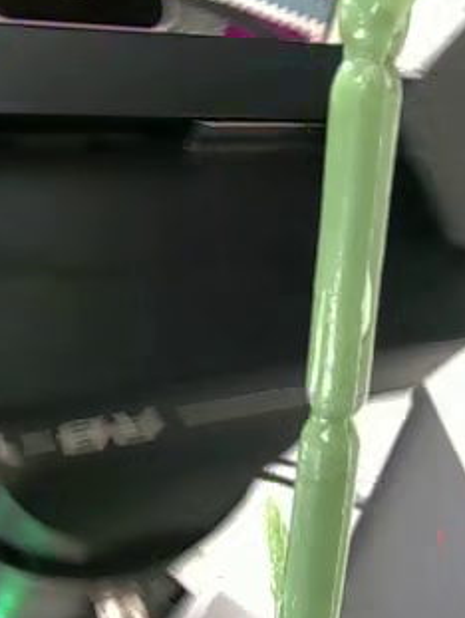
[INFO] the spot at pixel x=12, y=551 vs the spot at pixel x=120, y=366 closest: The spot at pixel x=120, y=366.
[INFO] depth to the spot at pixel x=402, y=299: 13 cm.
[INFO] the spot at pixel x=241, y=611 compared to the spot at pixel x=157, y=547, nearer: The spot at pixel x=157, y=547.
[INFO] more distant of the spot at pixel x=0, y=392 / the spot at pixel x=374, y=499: The spot at pixel x=374, y=499.
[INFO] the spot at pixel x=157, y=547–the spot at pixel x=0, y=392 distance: 8 cm.
